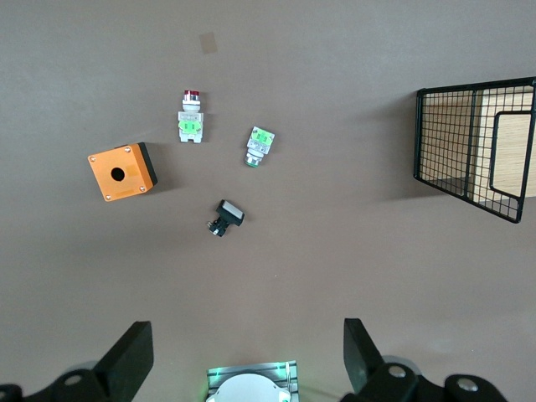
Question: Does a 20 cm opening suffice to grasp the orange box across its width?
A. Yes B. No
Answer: A. Yes

